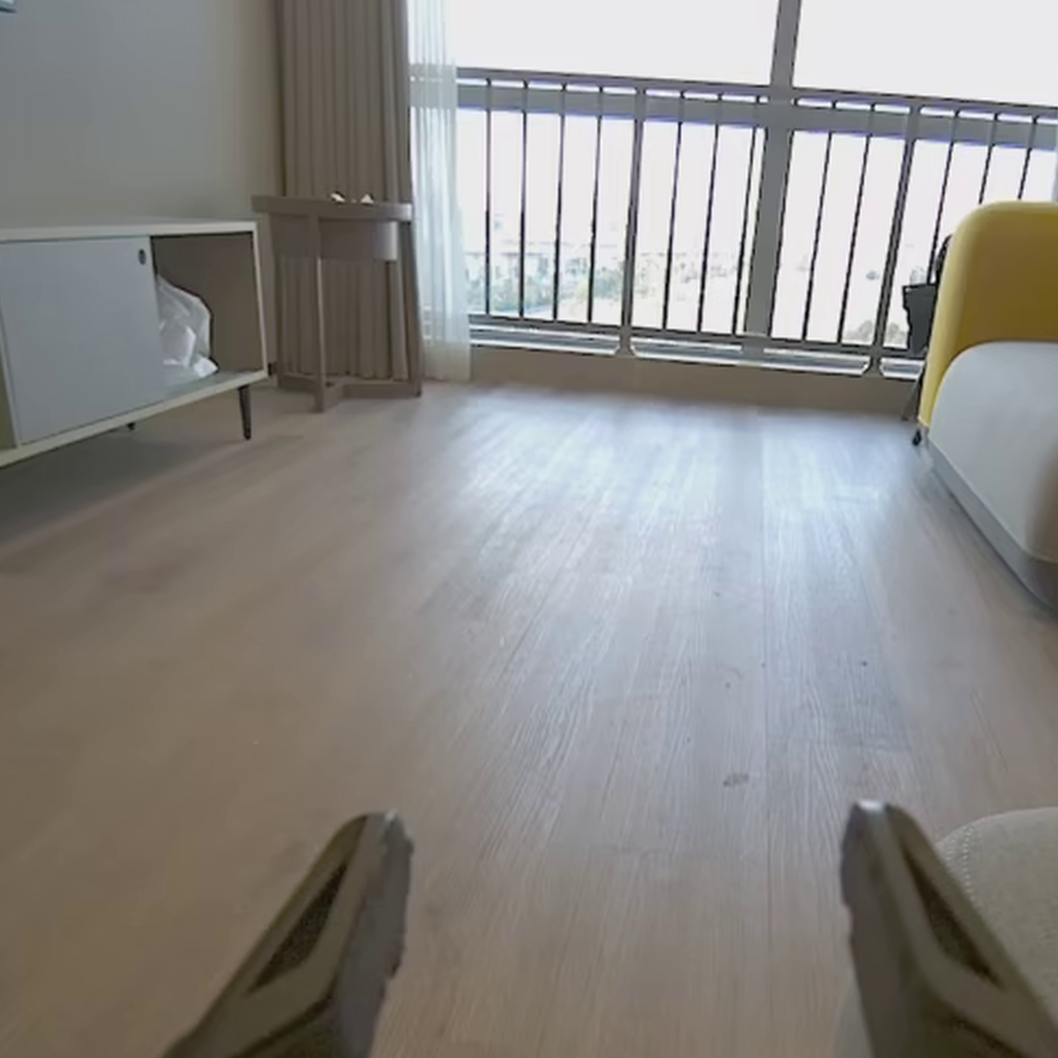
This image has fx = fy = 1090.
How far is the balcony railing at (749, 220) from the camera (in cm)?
335.9
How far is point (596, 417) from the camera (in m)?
3.080
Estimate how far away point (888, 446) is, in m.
2.914
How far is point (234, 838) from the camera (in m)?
1.064
